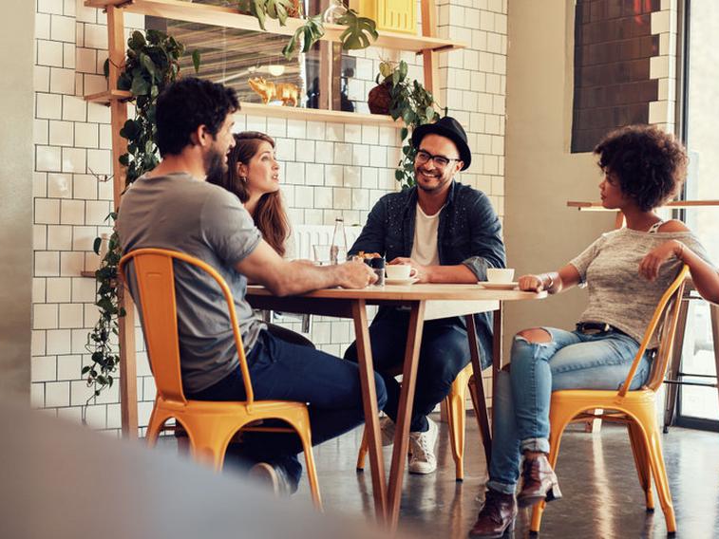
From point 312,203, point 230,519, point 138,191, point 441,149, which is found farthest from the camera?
point 312,203

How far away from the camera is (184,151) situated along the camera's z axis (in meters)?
2.74

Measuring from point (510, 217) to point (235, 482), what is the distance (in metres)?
5.77

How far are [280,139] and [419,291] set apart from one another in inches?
98.4

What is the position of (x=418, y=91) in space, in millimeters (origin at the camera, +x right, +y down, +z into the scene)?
(291, -881, 5084)

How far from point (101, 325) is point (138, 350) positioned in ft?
1.39

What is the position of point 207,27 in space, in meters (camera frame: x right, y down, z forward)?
(-0.73, -1.16, 4.96)

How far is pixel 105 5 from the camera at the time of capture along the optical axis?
14.2ft

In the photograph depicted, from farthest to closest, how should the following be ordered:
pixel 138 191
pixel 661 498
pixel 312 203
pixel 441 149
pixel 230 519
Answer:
pixel 312 203, pixel 441 149, pixel 661 498, pixel 138 191, pixel 230 519

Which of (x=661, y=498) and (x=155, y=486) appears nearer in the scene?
(x=155, y=486)

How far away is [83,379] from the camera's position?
15.1ft

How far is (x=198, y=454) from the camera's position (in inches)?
104

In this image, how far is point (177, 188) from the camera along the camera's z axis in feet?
8.53

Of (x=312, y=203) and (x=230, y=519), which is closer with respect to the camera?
(x=230, y=519)

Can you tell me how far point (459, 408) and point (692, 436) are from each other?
1702 mm

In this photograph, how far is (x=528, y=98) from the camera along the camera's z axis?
19.1 feet

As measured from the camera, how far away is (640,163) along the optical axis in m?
3.28

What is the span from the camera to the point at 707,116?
5.19 meters

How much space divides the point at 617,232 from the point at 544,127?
245cm

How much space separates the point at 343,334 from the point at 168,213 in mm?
2946

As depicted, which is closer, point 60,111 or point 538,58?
point 60,111

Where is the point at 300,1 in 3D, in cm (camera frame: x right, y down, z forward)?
(-27, -123, 474)

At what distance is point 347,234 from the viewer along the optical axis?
520 centimetres
